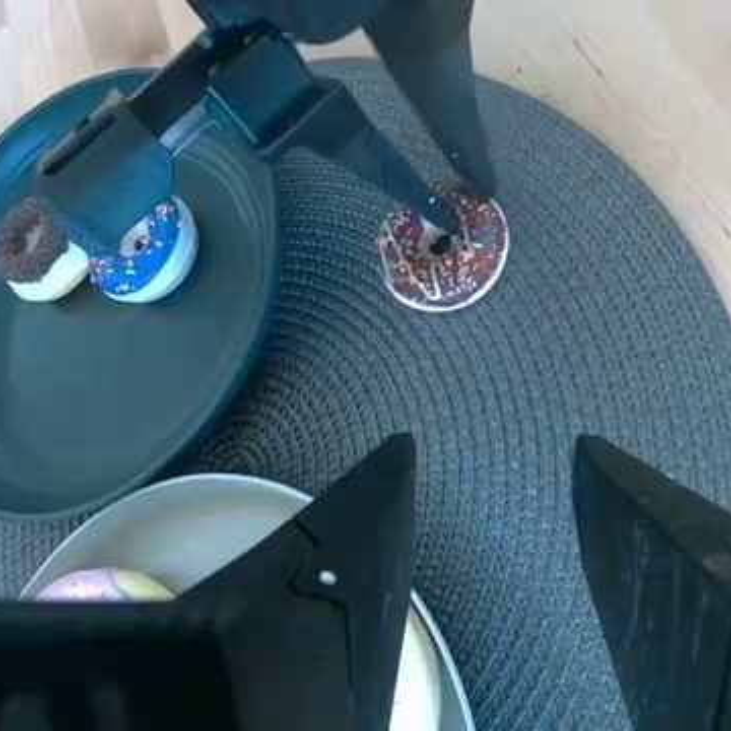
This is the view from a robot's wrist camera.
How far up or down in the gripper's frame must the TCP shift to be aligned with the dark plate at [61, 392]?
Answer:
Move the gripper 5.7 cm down.
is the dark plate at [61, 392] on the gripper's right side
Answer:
Nope
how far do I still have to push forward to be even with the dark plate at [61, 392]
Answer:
17.1 cm from the fingertips.
